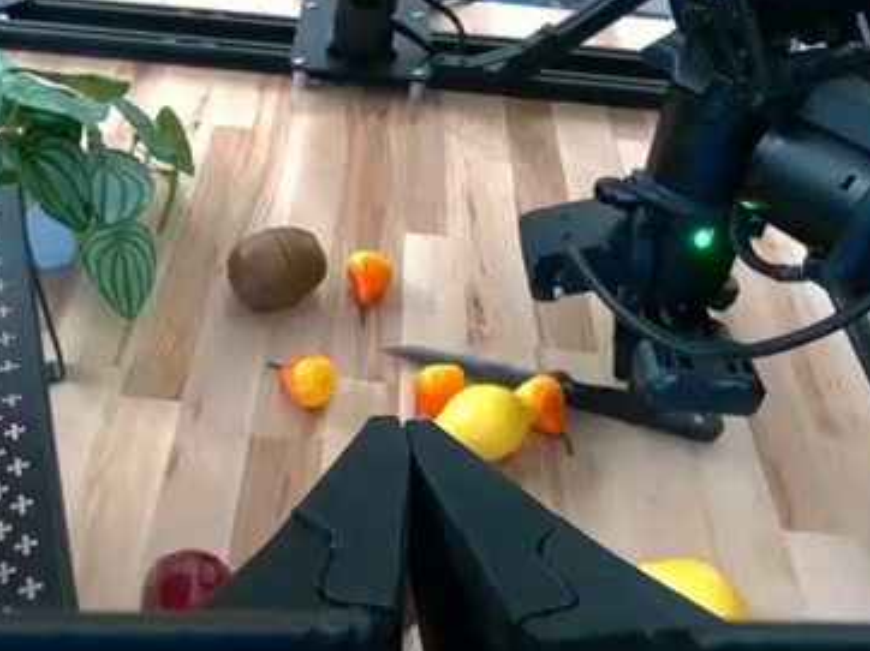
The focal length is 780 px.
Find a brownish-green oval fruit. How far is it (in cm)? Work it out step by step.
Pixel: (277, 265)
Edge pixels: (229, 269), (325, 269)
Apparent span = 325 − 229 = 96 px
Actual span ≈ 6.3 cm
Distance = focal length × actual span / apparent span = 780 × 6.3 / 96 = 51.2 cm
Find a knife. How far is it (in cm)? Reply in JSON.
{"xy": [609, 402], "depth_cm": 48.1}
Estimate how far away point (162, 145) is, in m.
0.53
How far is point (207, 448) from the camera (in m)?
0.45
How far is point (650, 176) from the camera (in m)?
0.40
